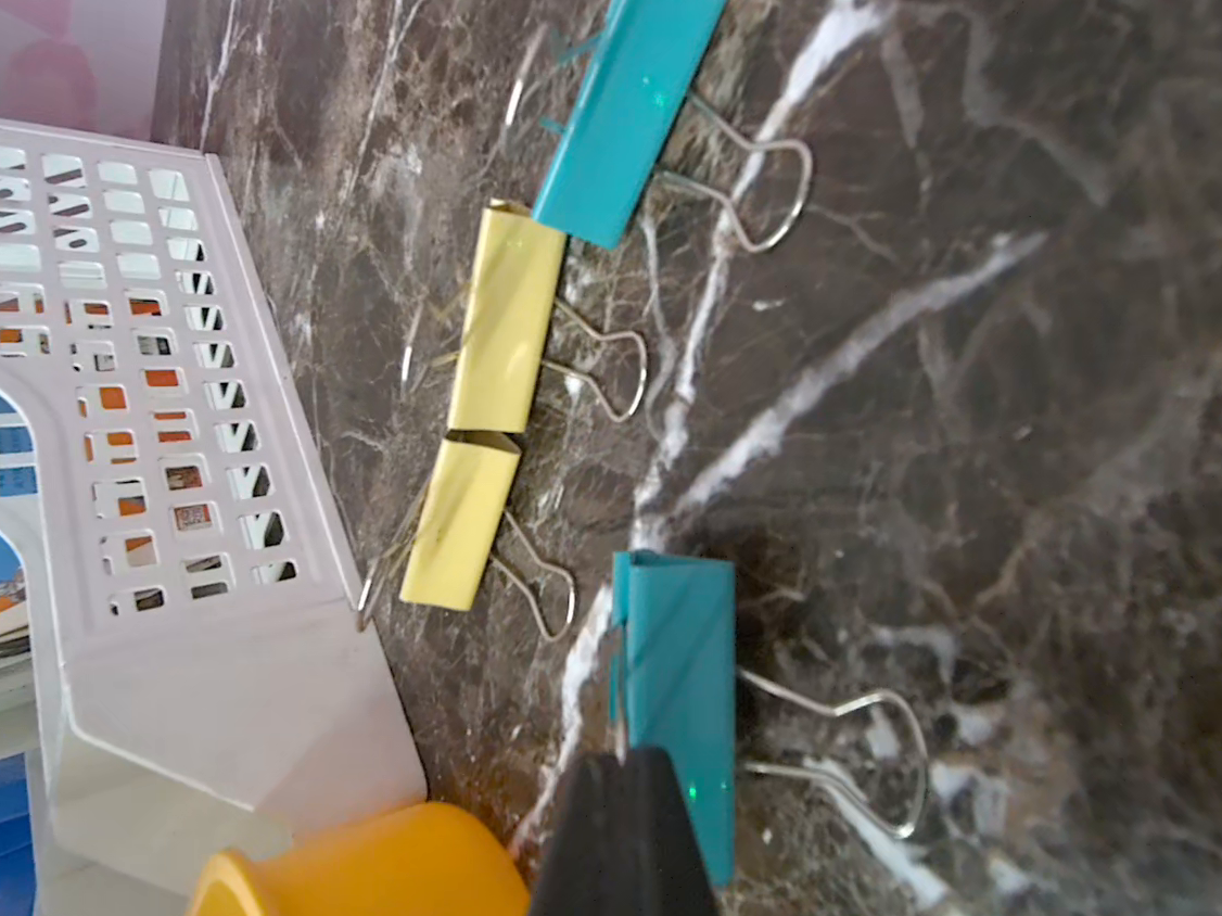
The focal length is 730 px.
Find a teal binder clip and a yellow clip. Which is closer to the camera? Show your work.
Teal binder clip: at (671, 601), depth ≈ 13.1 cm
Yellow clip: at (520, 249), depth ≈ 17.0 cm
Compare the depths: 13.1 < 17.0
Closer to the camera: teal binder clip
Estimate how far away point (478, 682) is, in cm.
21.3
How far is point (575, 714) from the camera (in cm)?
18.0
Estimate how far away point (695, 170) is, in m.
0.148
